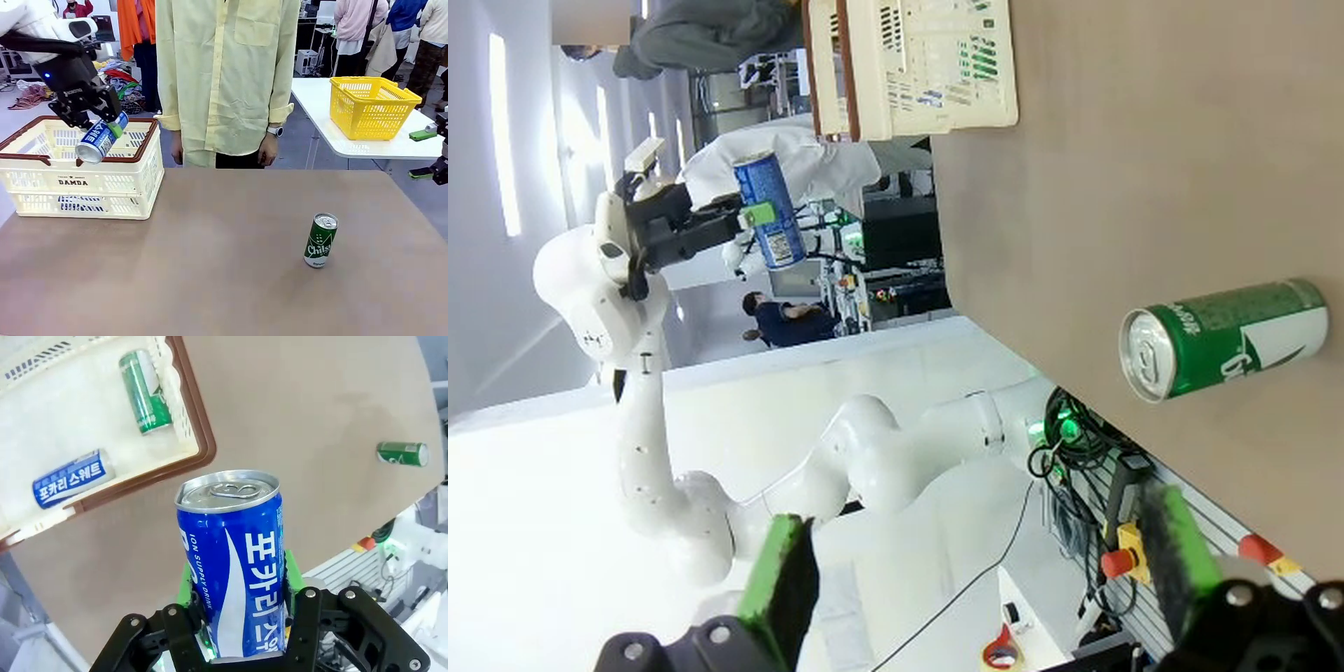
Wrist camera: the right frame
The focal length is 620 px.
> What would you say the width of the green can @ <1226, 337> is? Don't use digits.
five centimetres
